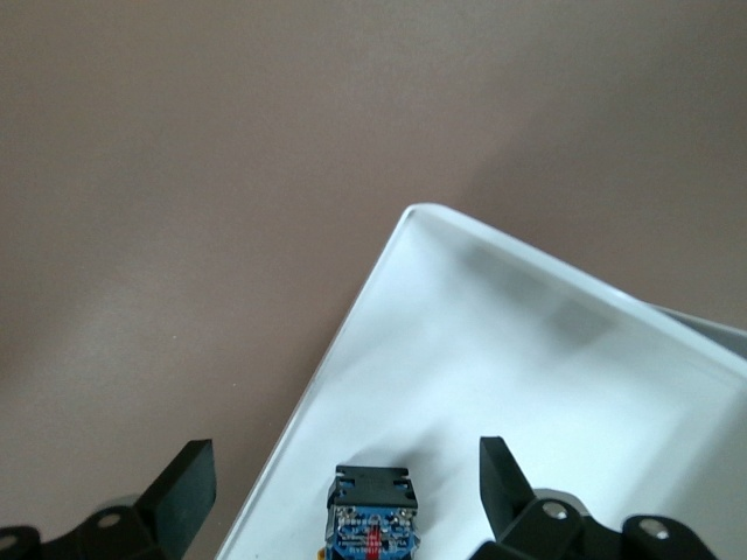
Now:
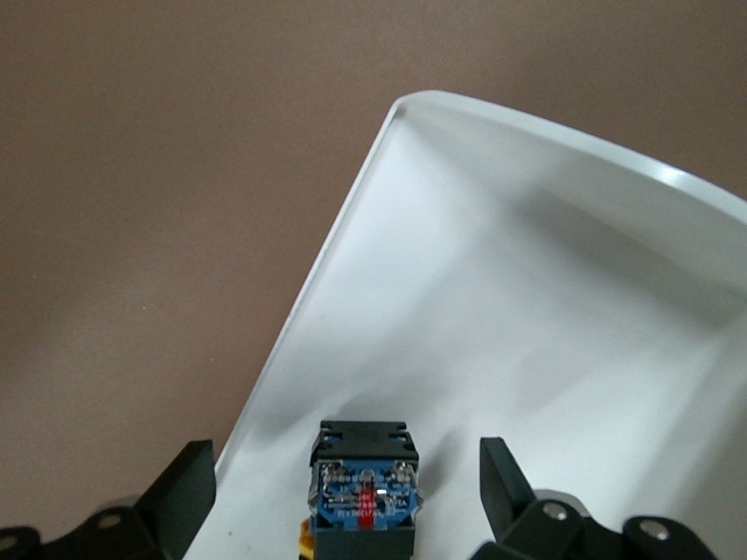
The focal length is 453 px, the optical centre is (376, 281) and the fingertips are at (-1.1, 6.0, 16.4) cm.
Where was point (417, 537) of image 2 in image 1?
out of view
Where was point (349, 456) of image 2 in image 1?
[360, 503]
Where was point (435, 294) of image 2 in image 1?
[437, 362]
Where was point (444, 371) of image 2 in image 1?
[441, 425]
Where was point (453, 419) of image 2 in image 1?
[449, 466]
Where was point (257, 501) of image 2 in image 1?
[280, 530]
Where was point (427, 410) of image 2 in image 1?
[427, 458]
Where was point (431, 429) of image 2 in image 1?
[429, 475]
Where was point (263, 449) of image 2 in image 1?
[287, 488]
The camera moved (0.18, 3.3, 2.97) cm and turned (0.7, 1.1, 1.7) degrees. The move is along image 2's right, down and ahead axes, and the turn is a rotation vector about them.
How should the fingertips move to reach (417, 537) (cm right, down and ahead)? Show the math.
In image 1: out of view, so can't triangulate
Depth ≈ 19.3 cm
Right of the camera = (x - centre x) × depth / focal length = (417 - 376) × 19.3 / 453 = 1.7 cm
Down from the camera = (y - centre y) × depth / focal length = (537 - 281) × 19.3 / 453 = 10.9 cm
Offset = (right, down, depth) - fingertips = (1.7, 10.9, 19.3) - (-1.1, 6.0, 16.4) = (2.8, 4.9, 2.9) cm
Would closing now pinch that exact spot? no
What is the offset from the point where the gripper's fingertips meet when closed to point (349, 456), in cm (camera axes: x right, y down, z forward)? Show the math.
In image 1: (360, 503)
Lens distortion: small
With the camera's turn undone = (360, 503) rotated by (-0.7, -1.1, -1.7) degrees = (358, 511)
Parallax in y = 511 - 456 = 55 px
Pixels from centre = 511 - 281 = 230 px
Depth = (focal length × move down - pixels from centre × move ahead) / parallax = (453 × 3.3 - 230 × 2.97) / 55 = (1494.9 - 683.1) / 55 = 811.8 / 55 = 14.8 cm
Right of the camera = (x - centre x) × depth / focal length = (349 - 376) × 14.8 / 453 = -0.9 cm
Down from the camera = (y - centre y) × depth / focal length = (456 - 281) × 14.8 / 453 = 5.7 cm
Offset = (right, down, depth) - fingertips = (-0.9, 5.7, 14.8) - (-1.1, 6.0, 16.4) = (0.2, -0.3, -1.6) cm
Would closing now pinch that exact spot? yes
